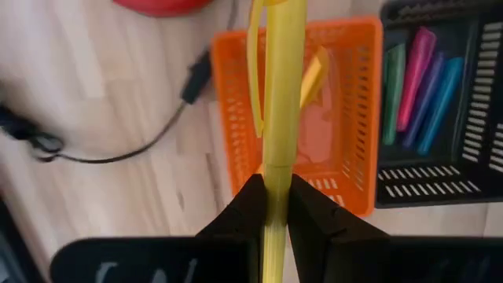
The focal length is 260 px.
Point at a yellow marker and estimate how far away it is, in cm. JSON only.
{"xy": [278, 125], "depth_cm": 8.0}
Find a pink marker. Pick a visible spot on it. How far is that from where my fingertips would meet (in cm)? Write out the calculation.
Where the fingertips would meet: at (277, 188), depth ≈ 11.0 cm
Pink marker: at (423, 44), depth ≈ 20.7 cm
Forward = object depth - fingertip depth = 20.7 - 11.0 = 9.7 cm
Right of the fingertips ≈ 13.0 cm
Down from the fingertips ≈ -10.1 cm
Distance = √(forward² + right² + down²) = √(9.7² + 13.0² + (-10.1)²) = 19.1 cm
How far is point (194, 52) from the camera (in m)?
0.228
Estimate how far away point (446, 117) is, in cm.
23.1
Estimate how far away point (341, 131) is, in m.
0.239
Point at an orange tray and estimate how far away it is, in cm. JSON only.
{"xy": [335, 164], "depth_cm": 25.2}
